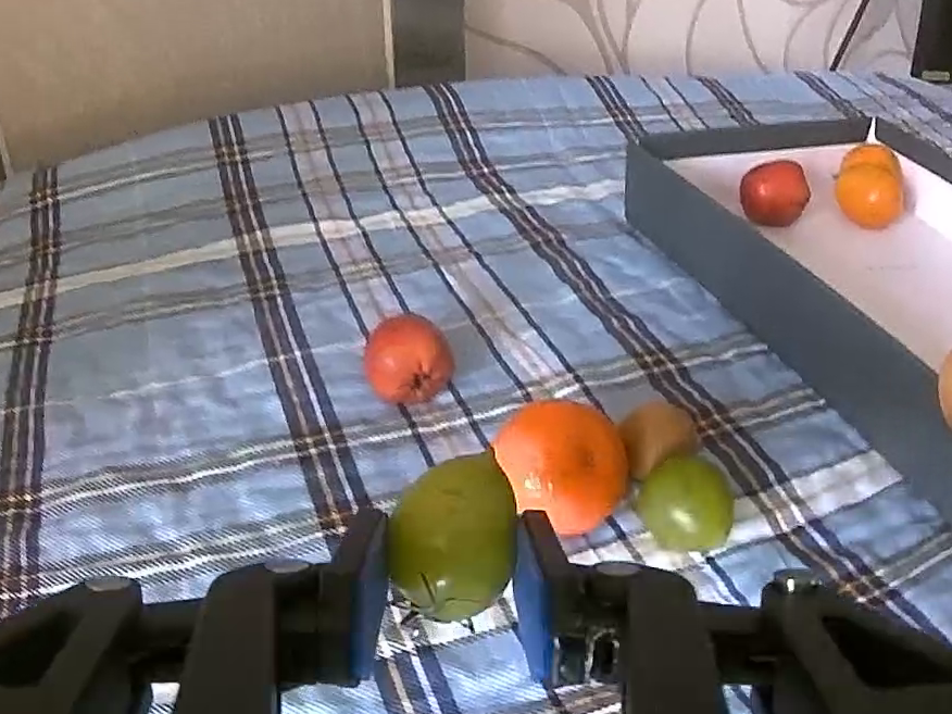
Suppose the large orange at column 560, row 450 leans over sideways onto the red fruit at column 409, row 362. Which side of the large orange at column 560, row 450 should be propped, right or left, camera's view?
left

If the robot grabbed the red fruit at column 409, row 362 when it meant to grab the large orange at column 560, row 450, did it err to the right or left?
left

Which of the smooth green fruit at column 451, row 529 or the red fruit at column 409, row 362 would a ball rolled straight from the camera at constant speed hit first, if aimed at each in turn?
the smooth green fruit

